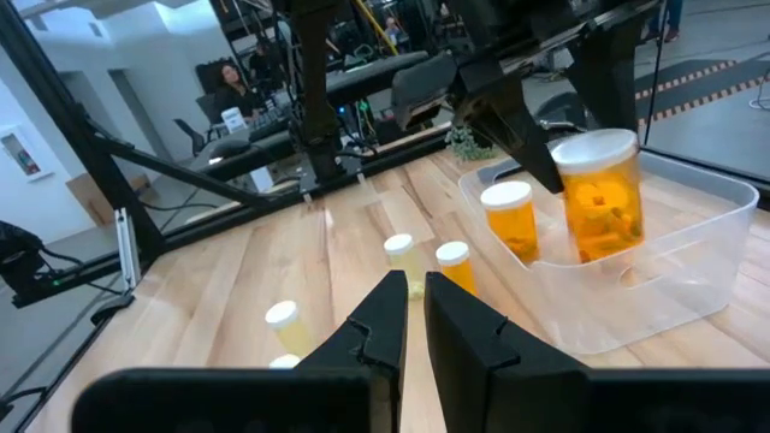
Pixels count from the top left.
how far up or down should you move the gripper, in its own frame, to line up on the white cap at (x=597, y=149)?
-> up by 12mm
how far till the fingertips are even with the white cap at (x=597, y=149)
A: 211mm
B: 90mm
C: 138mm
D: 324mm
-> C
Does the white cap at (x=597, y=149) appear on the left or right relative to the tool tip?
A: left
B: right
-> B
